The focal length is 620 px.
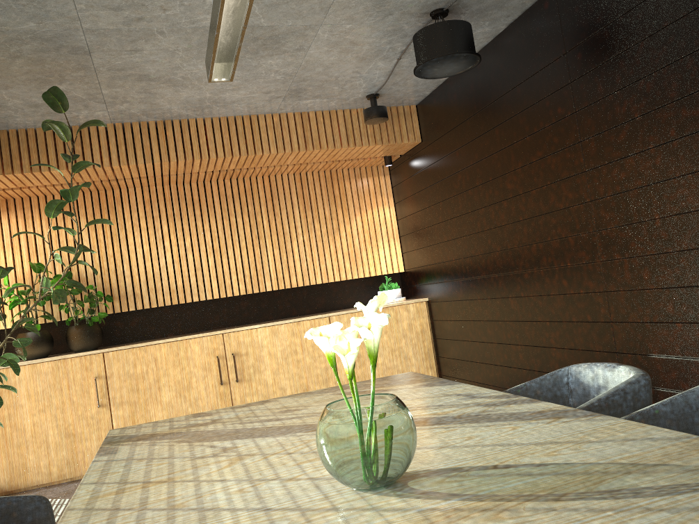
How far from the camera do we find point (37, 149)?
5.96 m

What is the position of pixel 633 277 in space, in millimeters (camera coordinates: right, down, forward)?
(1907, 105, 4148)

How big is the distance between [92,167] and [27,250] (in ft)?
5.10

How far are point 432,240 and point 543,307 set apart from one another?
7.03 feet

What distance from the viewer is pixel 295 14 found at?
14.4 feet

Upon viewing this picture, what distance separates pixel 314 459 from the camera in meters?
2.16

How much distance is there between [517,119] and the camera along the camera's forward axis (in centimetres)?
519

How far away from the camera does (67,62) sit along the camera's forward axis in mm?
4601

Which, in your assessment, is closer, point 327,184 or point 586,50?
point 586,50

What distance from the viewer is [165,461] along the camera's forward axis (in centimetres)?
245

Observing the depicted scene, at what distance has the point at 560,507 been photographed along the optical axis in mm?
1420

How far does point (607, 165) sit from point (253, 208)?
14.7ft

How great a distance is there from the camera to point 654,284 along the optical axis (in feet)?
13.1

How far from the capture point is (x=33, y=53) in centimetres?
438

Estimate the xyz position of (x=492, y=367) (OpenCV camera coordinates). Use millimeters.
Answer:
(1426, 1061, 6175)

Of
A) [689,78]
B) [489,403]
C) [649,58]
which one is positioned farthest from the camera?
[649,58]

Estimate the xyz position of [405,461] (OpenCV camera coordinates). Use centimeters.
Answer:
(16, 55, 171)

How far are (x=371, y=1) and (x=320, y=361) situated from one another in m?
4.04

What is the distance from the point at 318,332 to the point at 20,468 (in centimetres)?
563

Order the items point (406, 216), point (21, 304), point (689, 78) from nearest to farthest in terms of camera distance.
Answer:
point (689, 78), point (21, 304), point (406, 216)

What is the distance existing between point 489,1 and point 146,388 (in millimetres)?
4960
